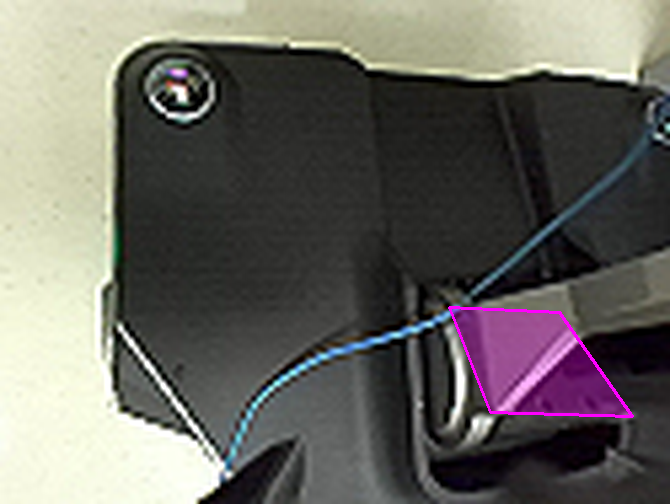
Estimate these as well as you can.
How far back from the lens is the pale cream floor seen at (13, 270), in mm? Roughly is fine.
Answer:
644
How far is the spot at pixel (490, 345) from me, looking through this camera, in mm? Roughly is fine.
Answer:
344
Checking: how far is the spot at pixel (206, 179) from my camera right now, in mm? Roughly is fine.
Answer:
421
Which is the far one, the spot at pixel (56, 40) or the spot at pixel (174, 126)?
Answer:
spot at pixel (56, 40)
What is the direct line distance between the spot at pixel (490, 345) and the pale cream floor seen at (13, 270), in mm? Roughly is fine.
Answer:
599
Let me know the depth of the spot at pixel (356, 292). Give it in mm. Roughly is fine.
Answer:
417
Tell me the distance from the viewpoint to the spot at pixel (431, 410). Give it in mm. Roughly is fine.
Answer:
369
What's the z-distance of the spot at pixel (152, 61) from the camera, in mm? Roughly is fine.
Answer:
422
